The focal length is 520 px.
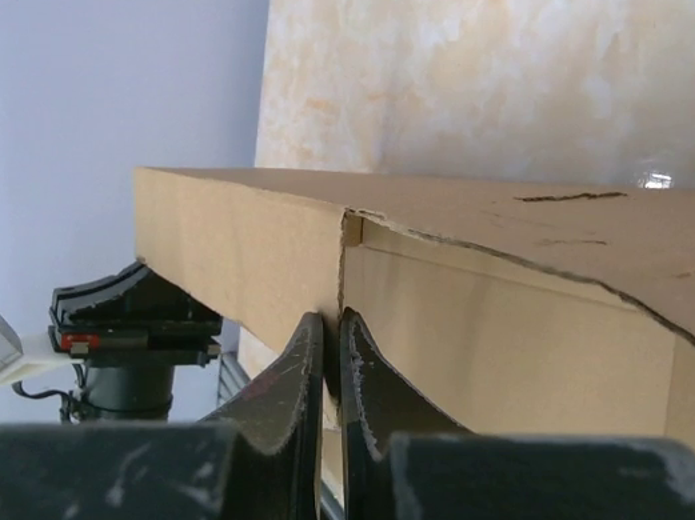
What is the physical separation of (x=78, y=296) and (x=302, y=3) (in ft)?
1.252

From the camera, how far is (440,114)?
372mm

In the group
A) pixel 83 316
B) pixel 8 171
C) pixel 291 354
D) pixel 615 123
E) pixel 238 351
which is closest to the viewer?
pixel 291 354

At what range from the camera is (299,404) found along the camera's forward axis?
8.4 cm

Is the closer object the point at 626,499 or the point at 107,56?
the point at 626,499

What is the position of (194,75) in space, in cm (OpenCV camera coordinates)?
(-19.0, -22.9, 64.2)

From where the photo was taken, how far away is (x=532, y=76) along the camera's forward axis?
1.000 ft

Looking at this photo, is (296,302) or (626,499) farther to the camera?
(296,302)

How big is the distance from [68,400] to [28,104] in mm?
390

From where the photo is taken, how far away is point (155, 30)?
1.980ft

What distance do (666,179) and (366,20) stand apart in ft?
0.963

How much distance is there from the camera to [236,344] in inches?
31.04

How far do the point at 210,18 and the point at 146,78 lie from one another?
107 mm

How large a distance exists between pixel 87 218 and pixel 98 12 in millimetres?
237

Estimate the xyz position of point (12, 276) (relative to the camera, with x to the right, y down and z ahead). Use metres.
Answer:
(-0.399, 0.020, 0.620)

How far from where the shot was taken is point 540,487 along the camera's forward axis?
1.25 inches

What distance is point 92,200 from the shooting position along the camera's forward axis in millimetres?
635

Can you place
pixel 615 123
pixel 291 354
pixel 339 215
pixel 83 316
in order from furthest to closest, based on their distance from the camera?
pixel 83 316 > pixel 615 123 > pixel 339 215 > pixel 291 354

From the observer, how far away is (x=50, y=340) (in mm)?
306

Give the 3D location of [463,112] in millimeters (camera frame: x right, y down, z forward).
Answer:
(79, -100, 353)

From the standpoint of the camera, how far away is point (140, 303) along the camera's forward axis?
0.326 meters

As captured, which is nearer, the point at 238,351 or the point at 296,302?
the point at 296,302

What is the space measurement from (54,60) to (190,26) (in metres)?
0.157
